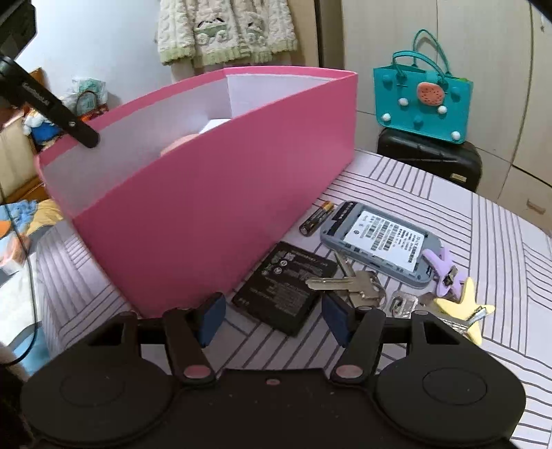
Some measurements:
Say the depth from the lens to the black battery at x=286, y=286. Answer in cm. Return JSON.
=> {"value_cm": 17.5}
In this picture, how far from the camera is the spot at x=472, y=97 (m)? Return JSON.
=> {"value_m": 0.563}
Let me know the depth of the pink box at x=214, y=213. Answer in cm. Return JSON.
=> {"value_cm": 13.5}
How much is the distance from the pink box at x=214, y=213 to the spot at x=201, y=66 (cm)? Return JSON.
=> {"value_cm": 96.1}
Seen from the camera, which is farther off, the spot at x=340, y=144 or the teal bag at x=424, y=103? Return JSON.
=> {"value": "teal bag at x=424, y=103"}
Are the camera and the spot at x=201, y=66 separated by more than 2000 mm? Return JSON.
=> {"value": false}
